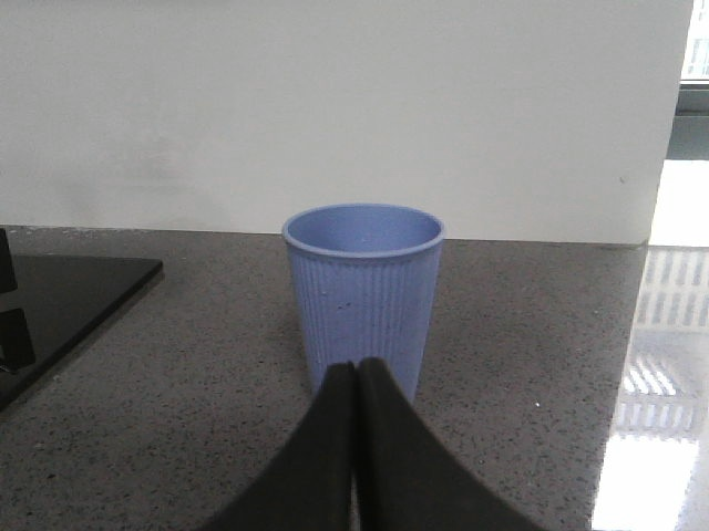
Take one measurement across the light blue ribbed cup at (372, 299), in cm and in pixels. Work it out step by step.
True span ~ 6.6 cm
Edge pixels: (295, 292), (431, 306)
Span in the image = sqrt((431 - 295)**2 + (306 - 292)**2) = 137 px
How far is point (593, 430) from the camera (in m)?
0.288
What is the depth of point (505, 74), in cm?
49.4
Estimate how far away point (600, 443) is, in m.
0.279
